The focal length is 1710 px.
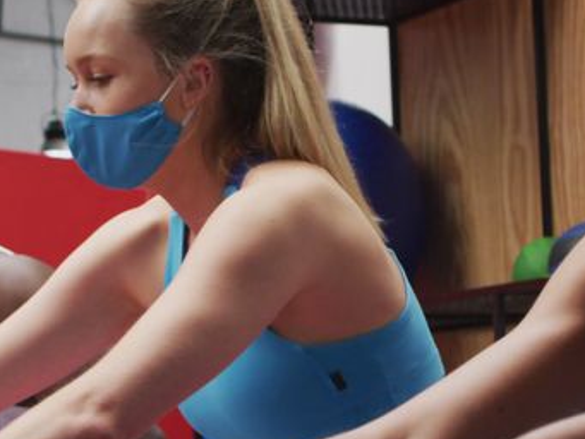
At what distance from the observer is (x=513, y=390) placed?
3.88 feet

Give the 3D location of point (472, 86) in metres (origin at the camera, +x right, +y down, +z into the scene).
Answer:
(0.53, -0.39, 5.04)

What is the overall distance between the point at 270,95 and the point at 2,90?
47.6 ft

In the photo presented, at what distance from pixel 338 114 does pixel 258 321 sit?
318 cm

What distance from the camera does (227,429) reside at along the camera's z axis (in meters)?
2.00

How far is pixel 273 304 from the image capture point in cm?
170

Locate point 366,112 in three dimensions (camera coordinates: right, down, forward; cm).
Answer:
(21, -31, 493)

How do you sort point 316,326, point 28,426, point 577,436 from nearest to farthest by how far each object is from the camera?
point 577,436 → point 28,426 → point 316,326

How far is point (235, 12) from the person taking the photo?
2028 mm

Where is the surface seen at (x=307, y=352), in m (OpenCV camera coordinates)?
(0.02, 0.15, 1.88)

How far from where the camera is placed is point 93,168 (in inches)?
78.3

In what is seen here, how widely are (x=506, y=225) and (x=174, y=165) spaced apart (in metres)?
2.99

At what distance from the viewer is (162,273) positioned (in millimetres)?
2127

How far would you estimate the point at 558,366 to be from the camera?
1.21 m

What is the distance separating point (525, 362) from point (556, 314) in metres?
0.05

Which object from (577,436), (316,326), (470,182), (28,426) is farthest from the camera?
(470,182)

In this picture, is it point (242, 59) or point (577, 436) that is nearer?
point (577, 436)

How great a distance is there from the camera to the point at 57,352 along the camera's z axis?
208 cm

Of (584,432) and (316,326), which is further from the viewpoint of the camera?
(316,326)

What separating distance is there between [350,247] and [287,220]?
0.11 metres

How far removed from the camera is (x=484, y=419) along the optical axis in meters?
1.15

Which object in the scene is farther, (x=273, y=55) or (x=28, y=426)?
(x=273, y=55)

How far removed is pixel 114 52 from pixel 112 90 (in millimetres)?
44
